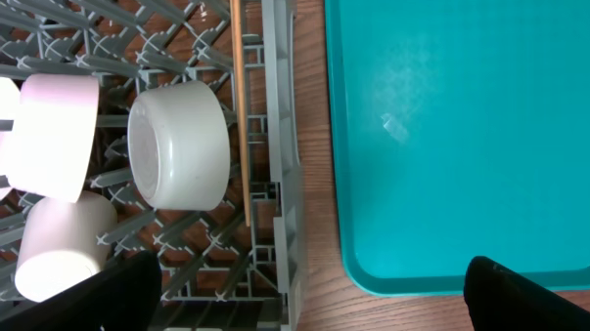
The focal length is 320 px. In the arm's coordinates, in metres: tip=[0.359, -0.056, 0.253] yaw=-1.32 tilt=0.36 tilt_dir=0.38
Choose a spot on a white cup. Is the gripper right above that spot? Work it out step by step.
White cup: at (62, 258)
Going straight down, the gripper lands at: (323, 164)
Error right in the image: about -0.211 m
Error up in the image: about -0.068 m
Image right, in the arm's axes = (cos(yaw), sin(yaw)) = (cos(-1.32), sin(-1.32)) = (0.248, -0.969)
Image up, in the arm's axes = (-sin(yaw), cos(yaw)) = (0.969, 0.248)
Move = error right * image right + error up * image up = -0.211 * (0.248, -0.969) + (-0.068) * (0.969, 0.248) = (-0.118, 0.188) m
Goal = tip + move = (0.359, -0.056) + (-0.118, 0.188) = (0.241, 0.132) m
Distance to move = sqrt((-0.118)^2 + 0.188^2) = 0.222 m
Lined up (within 0.02 m)? 0.222 >= 0.02, so no
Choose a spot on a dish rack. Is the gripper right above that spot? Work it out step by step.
Dish rack: at (62, 15)
Going straight down, the gripper lands at: (323, 164)
Error right in the image: about -0.256 m
Error up in the image: about 0.147 m
Image right, in the arm's axes = (cos(yaw), sin(yaw)) = (cos(-1.32), sin(-1.32)) = (0.248, -0.969)
Image up, in the arm's axes = (-sin(yaw), cos(yaw)) = (0.969, 0.248)
Move = error right * image right + error up * image up = -0.256 * (0.248, -0.969) + 0.147 * (0.969, 0.248) = (0.079, 0.285) m
Goal = tip + move = (0.359, -0.056) + (0.079, 0.285) = (0.438, 0.229) m
Distance to move = sqrt(0.079^2 + 0.285^2) = 0.296 m
Lined up (within 0.02 m)? 0.296 >= 0.02, so no
